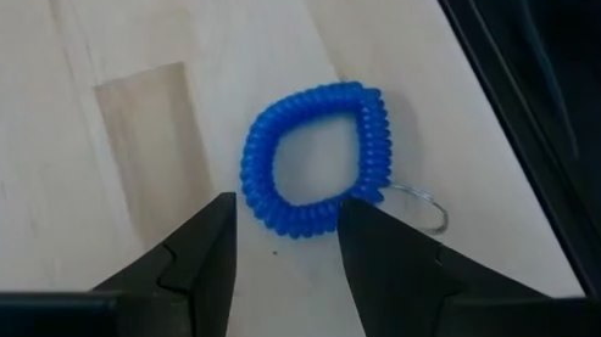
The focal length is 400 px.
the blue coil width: 0.050 metres
